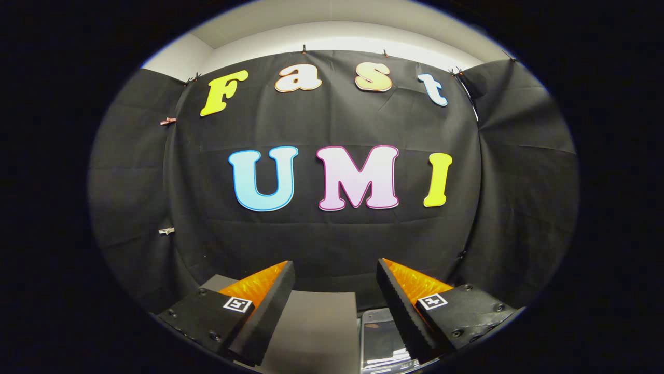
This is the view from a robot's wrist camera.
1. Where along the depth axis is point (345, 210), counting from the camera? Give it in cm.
73.1 centimeters
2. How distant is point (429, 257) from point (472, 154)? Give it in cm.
77.6 centimeters
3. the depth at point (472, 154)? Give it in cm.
76.7 centimeters
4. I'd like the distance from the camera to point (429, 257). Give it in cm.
79.6 centimeters
